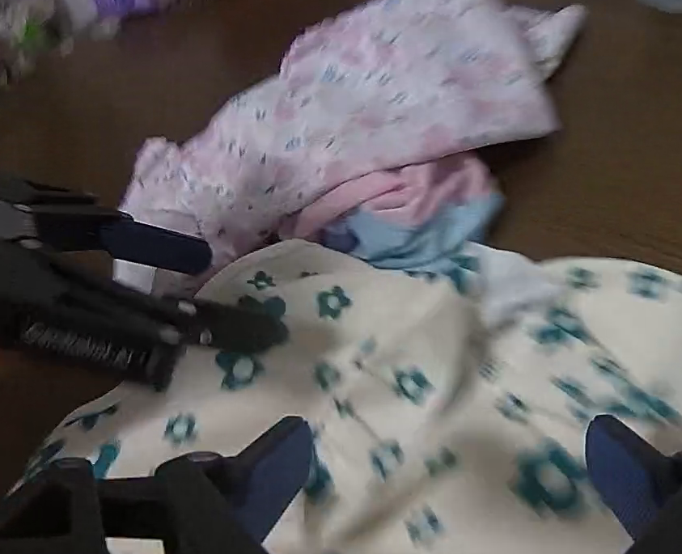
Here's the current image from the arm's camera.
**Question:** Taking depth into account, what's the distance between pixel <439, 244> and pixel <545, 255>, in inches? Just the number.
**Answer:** 2.1

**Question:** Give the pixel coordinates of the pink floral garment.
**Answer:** <387, 96>

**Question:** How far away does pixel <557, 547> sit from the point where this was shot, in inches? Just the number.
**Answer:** 7.0

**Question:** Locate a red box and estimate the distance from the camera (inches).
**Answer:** No red box visible.

